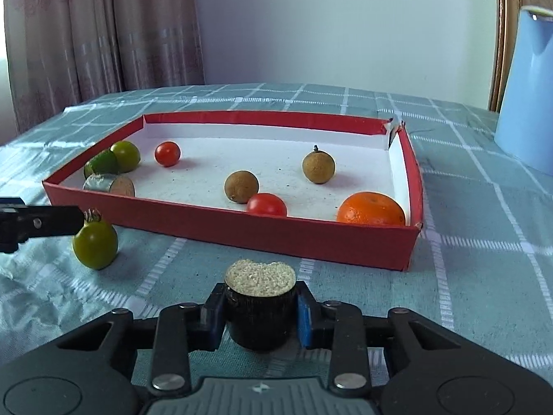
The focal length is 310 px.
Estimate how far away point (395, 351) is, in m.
0.07
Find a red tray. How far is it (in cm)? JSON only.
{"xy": [218, 143], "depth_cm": 35.1}
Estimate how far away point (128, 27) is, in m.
0.91
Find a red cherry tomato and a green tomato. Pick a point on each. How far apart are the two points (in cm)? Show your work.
Red cherry tomato: at (262, 203), depth ≈ 20.7 cm
Green tomato: at (96, 241), depth ≈ 18.6 cm
Offset across the image ≈ 11.3 cm
Depth offset = 20.7 − 18.6 = 2.1 cm
Distance = √(offset across the image² + depth offset²) = √(11.3² + 2.1²) = 11.5 cm
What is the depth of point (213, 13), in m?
1.14
